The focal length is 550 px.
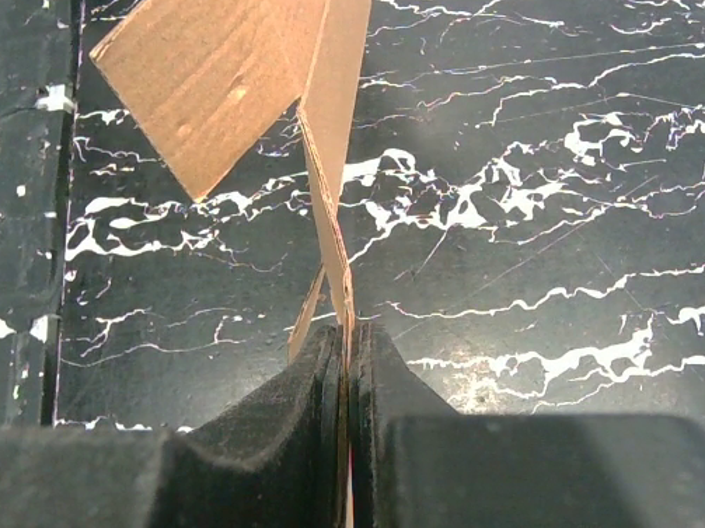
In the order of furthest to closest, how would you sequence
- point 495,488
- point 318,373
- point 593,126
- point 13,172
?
1. point 13,172
2. point 593,126
3. point 318,373
4. point 495,488

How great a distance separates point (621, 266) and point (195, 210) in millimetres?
251

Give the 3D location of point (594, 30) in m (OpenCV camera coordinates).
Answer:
(0.160, -0.154, 0.356)

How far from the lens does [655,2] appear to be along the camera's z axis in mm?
359

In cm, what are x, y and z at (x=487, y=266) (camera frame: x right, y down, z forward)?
(7.7, 0.2, 31.0)

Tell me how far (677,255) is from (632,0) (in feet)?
0.596

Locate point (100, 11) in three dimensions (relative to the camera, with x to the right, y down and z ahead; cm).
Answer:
(-17.7, -17.7, 39.7)

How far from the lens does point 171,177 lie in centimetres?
34.7

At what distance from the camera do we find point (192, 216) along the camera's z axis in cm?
33.7

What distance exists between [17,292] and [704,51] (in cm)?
45.2

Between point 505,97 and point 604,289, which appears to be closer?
point 604,289

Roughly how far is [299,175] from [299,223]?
31mm

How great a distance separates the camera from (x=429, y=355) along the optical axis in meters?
0.297

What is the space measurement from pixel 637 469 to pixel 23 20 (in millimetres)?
485

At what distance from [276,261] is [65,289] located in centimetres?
12.6

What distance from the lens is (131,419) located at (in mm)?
300

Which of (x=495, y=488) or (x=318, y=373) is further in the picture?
(x=318, y=373)

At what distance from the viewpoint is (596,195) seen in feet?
1.043

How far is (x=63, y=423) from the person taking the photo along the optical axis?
30.3 centimetres

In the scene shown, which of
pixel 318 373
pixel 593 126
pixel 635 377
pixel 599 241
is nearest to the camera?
pixel 318 373

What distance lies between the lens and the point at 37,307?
329 mm

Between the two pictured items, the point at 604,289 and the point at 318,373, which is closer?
the point at 318,373

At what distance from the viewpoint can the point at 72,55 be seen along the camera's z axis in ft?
1.274
